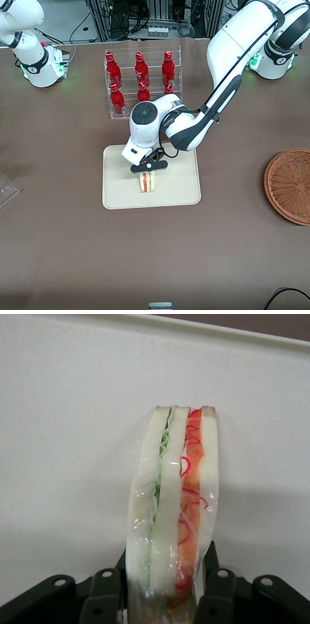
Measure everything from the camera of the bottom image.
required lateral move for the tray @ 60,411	left
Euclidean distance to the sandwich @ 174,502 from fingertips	5cm
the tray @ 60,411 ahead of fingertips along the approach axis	5cm
